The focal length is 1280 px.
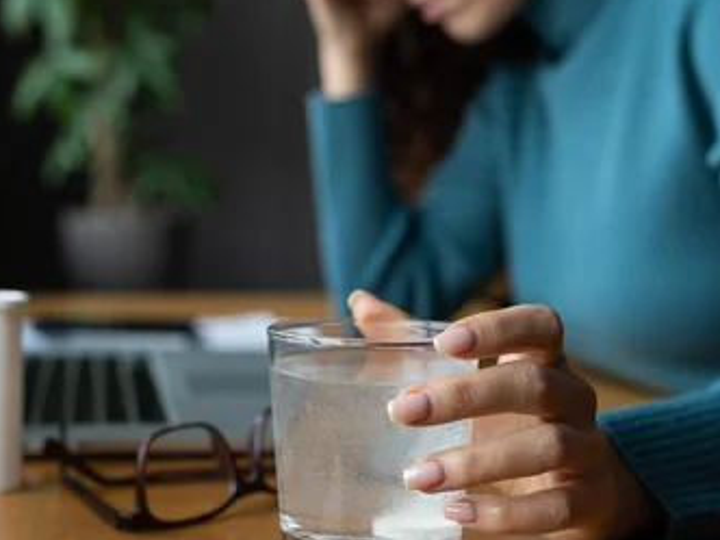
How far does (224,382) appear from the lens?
101cm

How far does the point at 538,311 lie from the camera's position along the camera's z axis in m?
0.56

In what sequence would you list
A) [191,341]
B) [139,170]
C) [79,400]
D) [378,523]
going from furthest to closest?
1. [139,170]
2. [191,341]
3. [79,400]
4. [378,523]

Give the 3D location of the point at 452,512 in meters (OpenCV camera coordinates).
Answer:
(0.04, 0.10, 0.54)

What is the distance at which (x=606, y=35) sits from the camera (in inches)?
50.9

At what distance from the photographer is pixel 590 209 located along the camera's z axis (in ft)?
4.21

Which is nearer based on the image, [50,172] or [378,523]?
[378,523]

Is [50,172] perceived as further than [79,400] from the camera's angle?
Yes

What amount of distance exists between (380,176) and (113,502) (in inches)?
35.5

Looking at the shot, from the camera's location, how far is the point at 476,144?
1.63 metres

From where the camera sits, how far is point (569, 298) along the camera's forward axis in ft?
4.35

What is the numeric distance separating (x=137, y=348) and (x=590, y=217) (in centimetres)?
46

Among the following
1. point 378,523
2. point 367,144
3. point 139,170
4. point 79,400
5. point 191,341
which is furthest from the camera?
point 139,170

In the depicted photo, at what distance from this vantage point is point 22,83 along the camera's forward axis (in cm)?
312

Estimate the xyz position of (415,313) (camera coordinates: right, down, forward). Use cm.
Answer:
(7, 5, 154)

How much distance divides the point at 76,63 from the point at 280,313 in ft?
5.58

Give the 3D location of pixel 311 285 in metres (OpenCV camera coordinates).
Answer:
(-0.14, 0.04, 3.76)

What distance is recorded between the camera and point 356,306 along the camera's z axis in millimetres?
658

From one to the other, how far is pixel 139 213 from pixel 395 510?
8.67 feet

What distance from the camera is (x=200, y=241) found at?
377cm

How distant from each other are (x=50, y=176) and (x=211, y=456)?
2.79 meters

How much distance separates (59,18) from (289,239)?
3.70 feet

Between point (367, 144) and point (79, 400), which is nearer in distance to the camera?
point (79, 400)
